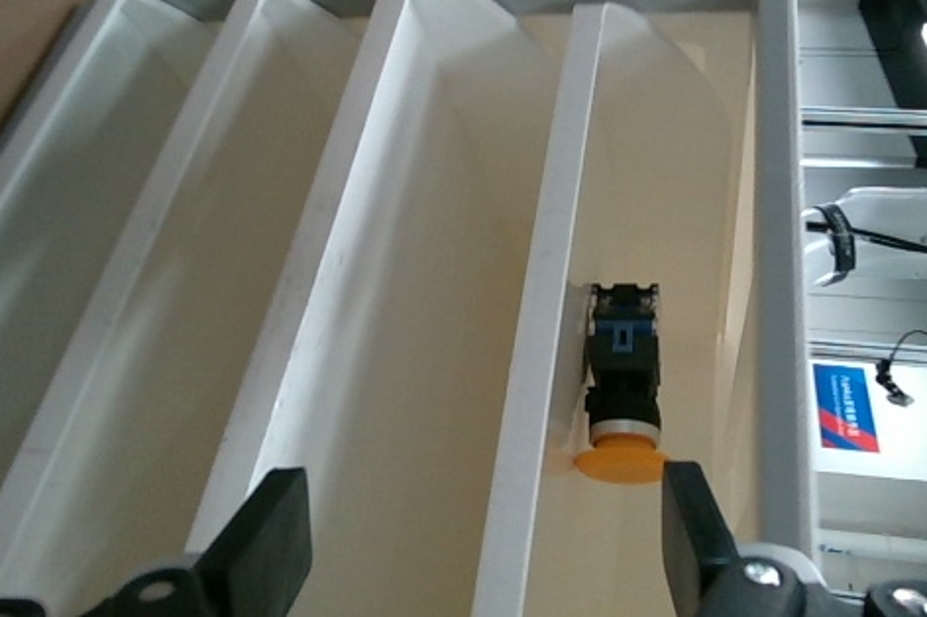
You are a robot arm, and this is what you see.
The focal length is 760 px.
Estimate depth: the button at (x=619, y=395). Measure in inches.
10.7
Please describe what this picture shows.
A gripper's two dark jaws reach toward a row of long, pale compartments, one of which holds a black push-button switch with an orange cap.
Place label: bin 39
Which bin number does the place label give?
Bin 39
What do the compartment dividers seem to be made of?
They look like they are made of pale plastic.
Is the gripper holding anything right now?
No, there is nothing held between its jaws.
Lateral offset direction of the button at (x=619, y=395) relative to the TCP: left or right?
right
